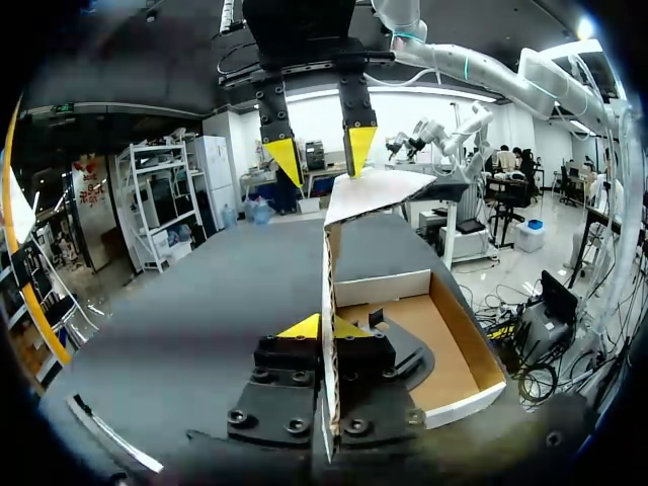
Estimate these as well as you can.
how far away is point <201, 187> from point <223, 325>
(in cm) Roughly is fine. 405 cm.
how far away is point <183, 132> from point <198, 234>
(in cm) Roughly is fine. 189 cm.
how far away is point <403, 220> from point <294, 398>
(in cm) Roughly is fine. 61 cm.
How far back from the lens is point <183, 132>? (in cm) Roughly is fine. 284 cm.
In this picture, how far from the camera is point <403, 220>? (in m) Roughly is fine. 0.61 m.
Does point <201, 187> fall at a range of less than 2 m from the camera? No.
